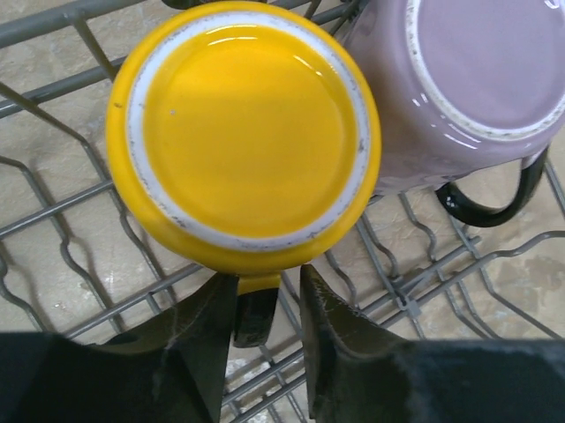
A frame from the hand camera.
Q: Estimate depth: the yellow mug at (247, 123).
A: 9.7 cm, roughly.
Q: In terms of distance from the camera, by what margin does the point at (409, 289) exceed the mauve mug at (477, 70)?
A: Around 9.2 cm, I think.
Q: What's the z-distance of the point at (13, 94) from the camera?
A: Roughly 10.3 cm from the viewpoint.
